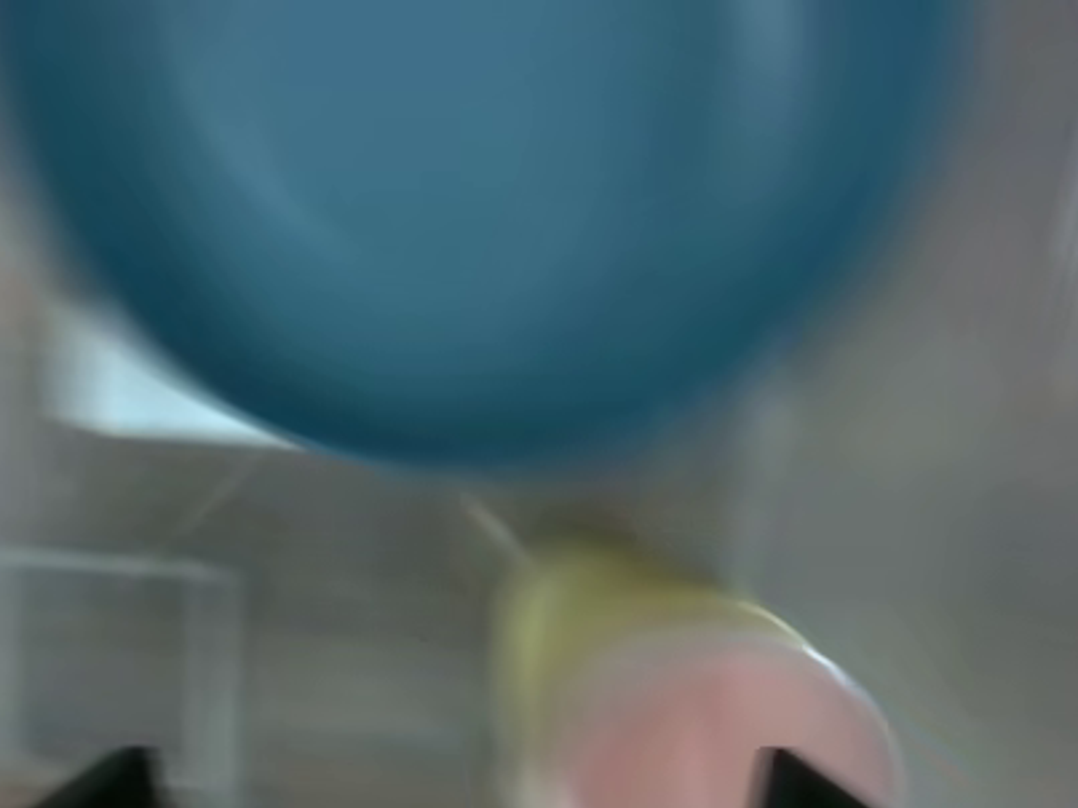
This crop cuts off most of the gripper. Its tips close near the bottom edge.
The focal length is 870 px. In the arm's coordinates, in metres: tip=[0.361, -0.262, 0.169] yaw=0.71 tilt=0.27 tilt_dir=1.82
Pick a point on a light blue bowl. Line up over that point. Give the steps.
Light blue bowl: at (464, 218)
Going straight down, the gripper lands at: (391, 470)
Error right in the picture ≈ 0.019 m
Error up in the picture ≈ 0.072 m
Picture right, in the arm's axes = (cos(yaw), sin(yaw)) = (cos(0.71), sin(0.71)) = (0.758, 0.652)
Picture up, in the arm's axes = (-sin(yaw), cos(yaw)) = (-0.652, 0.758)
Move = error right × picture right + error up × picture up = 0.019 × (0.758, 0.652) + 0.072 × (-0.652, 0.758) = (-0.033, 0.067) m
Target = tip + move = (0.361, -0.262) + (-0.033, 0.067) = (0.328, -0.195) m
Length of the move = √((-0.033)² + 0.067²) = 0.075 m
Lined up already (within 0.02 m)? 0.075 ≥ 0.02, so no
